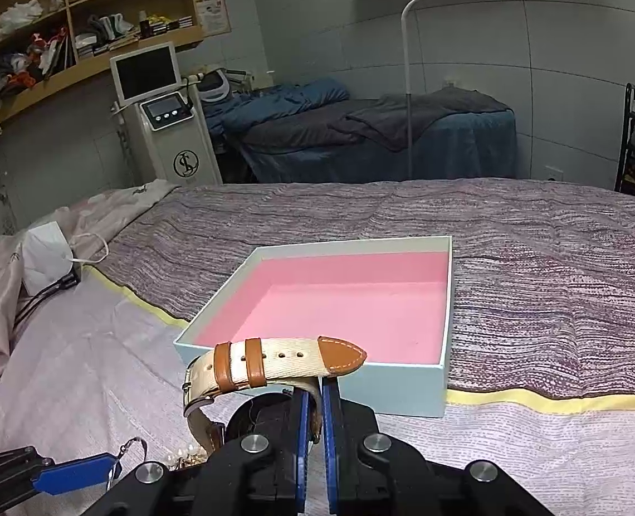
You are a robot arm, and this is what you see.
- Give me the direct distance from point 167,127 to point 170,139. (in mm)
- About 58 mm
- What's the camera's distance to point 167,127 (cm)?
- About 144.3 cm
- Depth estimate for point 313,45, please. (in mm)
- About 2094 mm
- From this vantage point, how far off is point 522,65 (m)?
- About 1.035 m
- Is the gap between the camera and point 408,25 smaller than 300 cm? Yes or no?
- Yes
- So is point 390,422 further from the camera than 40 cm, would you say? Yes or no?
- No
